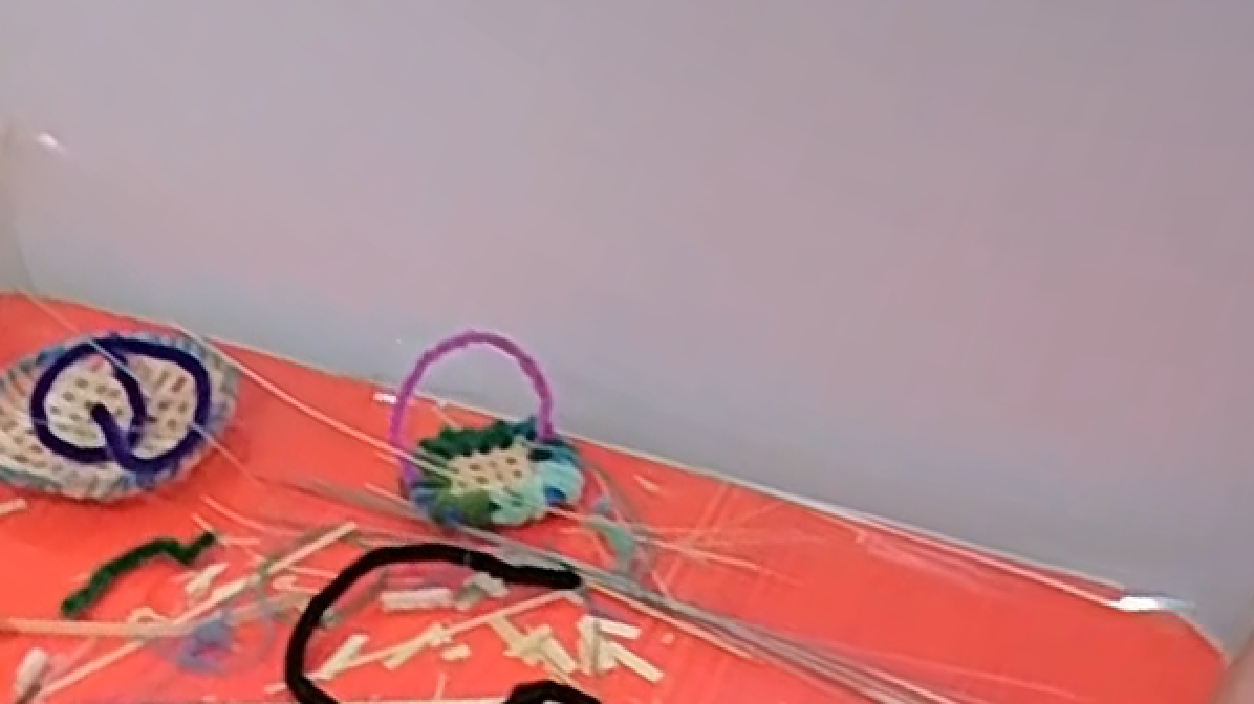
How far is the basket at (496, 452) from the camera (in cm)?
51.4
